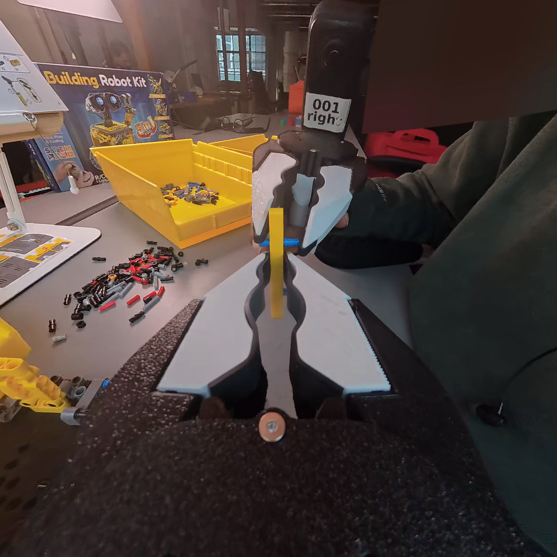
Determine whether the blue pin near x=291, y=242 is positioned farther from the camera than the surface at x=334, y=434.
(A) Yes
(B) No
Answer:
(A)
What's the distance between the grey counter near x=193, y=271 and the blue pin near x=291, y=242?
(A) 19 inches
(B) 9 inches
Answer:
(B)
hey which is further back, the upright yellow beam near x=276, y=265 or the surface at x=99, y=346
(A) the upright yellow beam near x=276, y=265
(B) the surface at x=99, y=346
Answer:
(B)
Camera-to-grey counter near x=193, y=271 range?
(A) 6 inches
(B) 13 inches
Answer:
(B)
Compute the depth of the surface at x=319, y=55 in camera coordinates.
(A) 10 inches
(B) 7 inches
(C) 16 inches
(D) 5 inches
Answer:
(B)
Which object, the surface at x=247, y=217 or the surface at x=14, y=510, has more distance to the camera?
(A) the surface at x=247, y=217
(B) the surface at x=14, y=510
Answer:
(A)
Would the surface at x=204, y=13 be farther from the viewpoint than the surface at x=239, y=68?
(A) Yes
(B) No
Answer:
(B)
